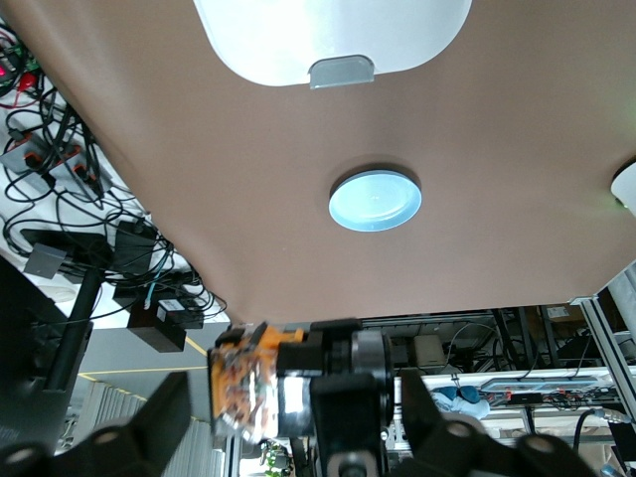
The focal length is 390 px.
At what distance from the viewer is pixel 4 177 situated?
2.324ft

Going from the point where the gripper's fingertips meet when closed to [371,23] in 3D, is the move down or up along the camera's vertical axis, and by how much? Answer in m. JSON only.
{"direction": "up", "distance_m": 0.257}

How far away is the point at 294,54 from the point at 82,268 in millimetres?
846

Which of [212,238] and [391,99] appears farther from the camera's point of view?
[212,238]

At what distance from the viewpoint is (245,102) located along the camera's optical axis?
591 millimetres

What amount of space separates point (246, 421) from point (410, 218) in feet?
2.165

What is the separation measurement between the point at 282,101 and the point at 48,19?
31.2cm

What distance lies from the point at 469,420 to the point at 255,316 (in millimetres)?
1231

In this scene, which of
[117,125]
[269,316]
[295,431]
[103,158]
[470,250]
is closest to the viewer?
[295,431]

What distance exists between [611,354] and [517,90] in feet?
4.288

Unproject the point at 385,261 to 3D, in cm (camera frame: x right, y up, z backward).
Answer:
(17.1, -5.8, -101.8)

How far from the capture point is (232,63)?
0.378 m

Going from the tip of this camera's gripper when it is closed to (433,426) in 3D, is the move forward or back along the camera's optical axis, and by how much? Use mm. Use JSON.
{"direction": "back", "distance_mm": 53}

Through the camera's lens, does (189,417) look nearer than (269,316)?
Yes

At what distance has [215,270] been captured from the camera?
40.71 inches

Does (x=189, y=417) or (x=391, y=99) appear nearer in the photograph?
(x=189, y=417)

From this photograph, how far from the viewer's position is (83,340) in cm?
88.2

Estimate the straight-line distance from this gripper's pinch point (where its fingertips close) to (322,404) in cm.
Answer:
4.2

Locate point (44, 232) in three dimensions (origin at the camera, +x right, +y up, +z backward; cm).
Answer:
(-63.3, 1.8, -87.3)

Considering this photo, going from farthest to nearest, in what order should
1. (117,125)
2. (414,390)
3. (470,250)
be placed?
1. (470,250)
2. (117,125)
3. (414,390)

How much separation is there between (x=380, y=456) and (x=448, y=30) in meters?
0.359

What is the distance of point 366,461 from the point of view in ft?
0.614

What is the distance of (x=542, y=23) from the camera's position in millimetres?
501

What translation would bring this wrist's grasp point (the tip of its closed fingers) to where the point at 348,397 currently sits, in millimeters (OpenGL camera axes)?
(25, -20, -32)

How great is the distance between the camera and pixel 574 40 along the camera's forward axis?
52.2cm

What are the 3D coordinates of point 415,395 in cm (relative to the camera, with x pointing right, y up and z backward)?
(3.3, -5.3, -13.0)

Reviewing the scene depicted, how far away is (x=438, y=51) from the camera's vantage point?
374 mm
